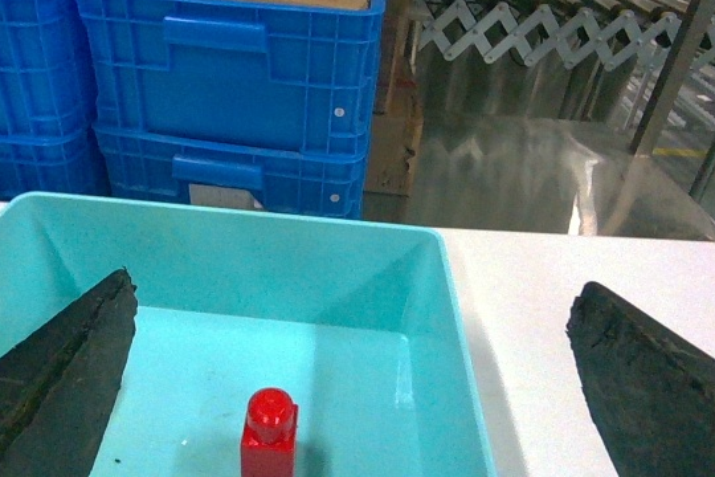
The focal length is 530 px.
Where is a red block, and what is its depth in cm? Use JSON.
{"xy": [268, 435], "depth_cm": 29.7}
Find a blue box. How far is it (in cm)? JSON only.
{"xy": [429, 280], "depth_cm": 37.7}
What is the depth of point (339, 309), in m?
0.420
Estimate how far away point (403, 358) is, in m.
0.403
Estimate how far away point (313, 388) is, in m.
0.379
